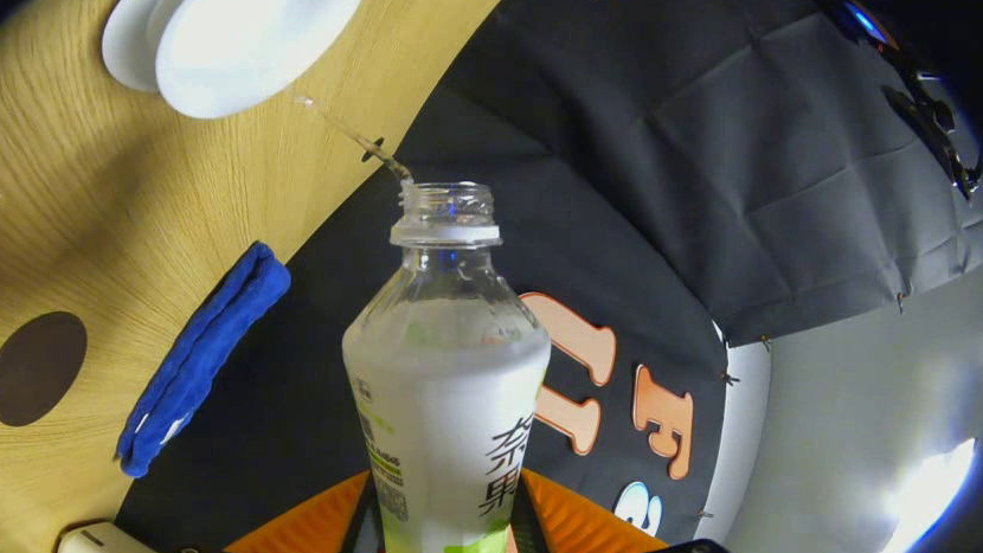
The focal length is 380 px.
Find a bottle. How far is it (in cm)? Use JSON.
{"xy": [445, 339], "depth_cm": 8.7}
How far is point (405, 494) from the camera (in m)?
0.101
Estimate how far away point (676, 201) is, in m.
0.767
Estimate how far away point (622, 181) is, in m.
0.763
